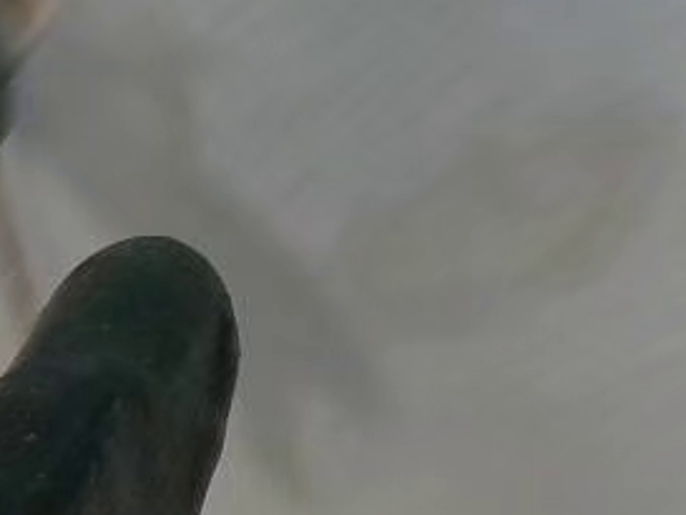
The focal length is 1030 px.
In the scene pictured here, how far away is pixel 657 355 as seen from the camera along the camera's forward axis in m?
0.234

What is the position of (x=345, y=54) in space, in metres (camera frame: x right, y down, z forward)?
(0.000, -0.042, 0.211)

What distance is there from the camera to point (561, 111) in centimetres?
21.2

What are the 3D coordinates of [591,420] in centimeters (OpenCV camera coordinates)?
(6.0, 4.0, 24.3)

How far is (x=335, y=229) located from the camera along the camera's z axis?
0.228 metres

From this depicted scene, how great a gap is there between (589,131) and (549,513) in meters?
0.102

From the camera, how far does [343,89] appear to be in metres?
0.214

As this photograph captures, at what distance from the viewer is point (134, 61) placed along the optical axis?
21.5 centimetres

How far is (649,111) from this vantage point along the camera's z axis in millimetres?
210

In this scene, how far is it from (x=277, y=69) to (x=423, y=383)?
0.268 ft

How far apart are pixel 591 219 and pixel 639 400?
49 millimetres

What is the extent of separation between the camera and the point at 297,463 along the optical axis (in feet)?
0.836

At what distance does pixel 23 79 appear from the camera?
217mm

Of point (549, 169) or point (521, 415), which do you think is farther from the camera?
point (521, 415)

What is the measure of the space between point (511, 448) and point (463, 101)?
0.089 metres

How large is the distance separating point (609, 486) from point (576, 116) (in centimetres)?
9.7

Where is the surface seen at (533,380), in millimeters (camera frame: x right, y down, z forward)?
(45, 30, 240)

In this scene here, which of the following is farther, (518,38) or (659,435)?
(659,435)

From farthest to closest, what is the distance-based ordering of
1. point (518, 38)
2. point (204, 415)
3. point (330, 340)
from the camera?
1. point (330, 340)
2. point (518, 38)
3. point (204, 415)

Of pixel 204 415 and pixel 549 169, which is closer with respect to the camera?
pixel 204 415

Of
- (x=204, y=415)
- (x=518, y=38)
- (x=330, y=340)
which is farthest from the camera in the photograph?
(x=330, y=340)

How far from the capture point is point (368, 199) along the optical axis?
0.224 metres
